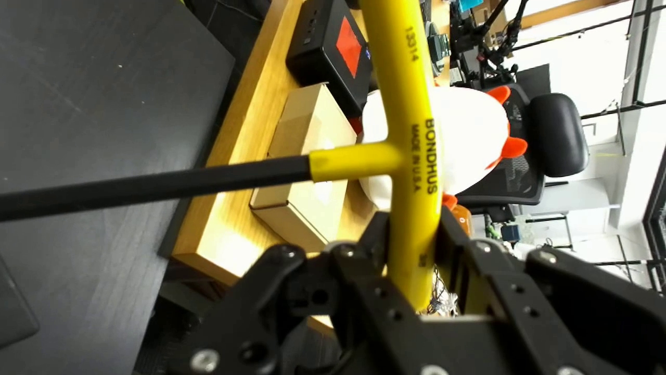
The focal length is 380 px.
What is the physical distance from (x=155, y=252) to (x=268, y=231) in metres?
0.114

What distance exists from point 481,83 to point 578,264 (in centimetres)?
281.3

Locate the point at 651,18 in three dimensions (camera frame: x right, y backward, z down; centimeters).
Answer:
(272.9, -331.8, -146.9)

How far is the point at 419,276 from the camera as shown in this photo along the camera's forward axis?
0.476 feet

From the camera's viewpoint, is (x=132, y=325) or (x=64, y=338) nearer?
(x=64, y=338)

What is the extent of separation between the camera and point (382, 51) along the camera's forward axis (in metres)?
0.120

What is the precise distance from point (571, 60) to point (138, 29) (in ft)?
15.679

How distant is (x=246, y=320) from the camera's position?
92 millimetres

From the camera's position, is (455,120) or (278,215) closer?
(278,215)

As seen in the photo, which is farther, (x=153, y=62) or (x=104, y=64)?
(x=153, y=62)

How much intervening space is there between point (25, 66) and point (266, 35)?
0.267 m

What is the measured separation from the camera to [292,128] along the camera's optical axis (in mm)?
393

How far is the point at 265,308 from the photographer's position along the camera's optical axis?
98mm

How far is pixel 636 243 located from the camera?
4.758 m

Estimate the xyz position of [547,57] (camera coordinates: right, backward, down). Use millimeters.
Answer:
(2275, -4124, -1413)

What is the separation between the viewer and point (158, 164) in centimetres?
28.5

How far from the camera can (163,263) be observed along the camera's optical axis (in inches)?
11.00

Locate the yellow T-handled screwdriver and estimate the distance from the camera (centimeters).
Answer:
[408, 156], 12.8 centimeters
